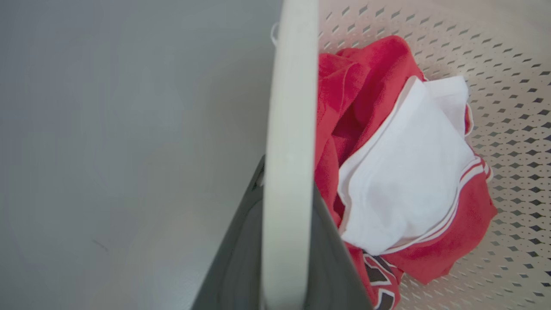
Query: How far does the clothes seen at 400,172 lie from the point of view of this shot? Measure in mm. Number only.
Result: 132
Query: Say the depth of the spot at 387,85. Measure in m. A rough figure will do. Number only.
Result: 0.12
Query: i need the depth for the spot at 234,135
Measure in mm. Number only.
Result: 199
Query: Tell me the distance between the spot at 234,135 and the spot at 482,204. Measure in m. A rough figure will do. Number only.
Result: 0.22
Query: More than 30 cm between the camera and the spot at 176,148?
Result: no
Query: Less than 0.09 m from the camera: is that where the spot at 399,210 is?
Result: no
